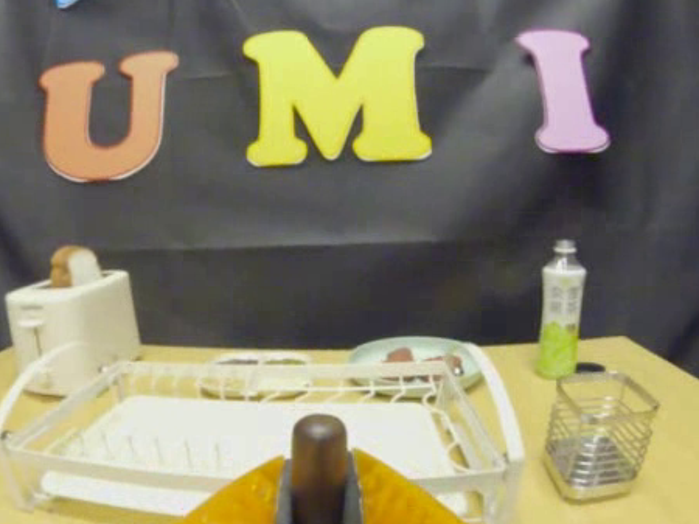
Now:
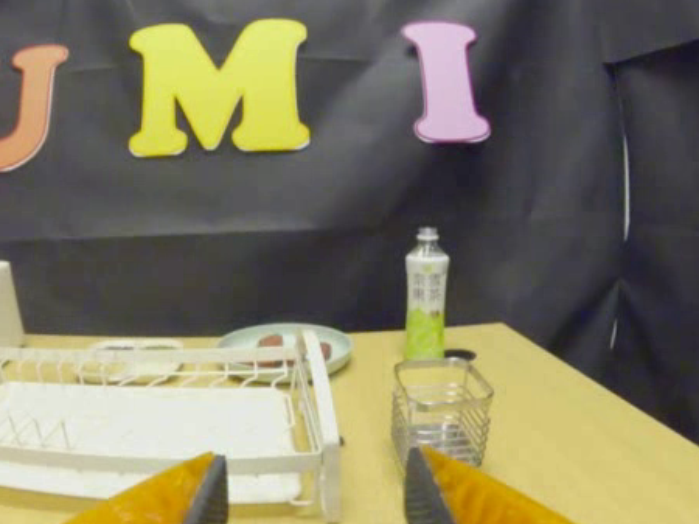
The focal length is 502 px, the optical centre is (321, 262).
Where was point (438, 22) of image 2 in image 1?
[551, 30]
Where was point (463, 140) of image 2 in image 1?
[584, 150]
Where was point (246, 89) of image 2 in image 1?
[365, 97]
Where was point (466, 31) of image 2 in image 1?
[579, 39]
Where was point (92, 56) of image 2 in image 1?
[204, 63]
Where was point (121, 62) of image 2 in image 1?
[236, 70]
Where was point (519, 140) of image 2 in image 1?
[635, 150]
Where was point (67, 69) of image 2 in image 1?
[179, 76]
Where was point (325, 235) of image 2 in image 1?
[452, 247]
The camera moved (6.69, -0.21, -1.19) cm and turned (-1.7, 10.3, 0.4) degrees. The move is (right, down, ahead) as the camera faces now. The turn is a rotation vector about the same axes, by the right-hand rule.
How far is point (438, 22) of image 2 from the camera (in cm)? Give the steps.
Same point in image 1: (551, 30)
Lens distortion: too large to triangulate
Depth ≈ 90.4 cm
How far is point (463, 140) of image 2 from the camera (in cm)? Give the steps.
Same point in image 1: (584, 150)
Lens distortion: too large to triangulate
Depth ≈ 93.5 cm
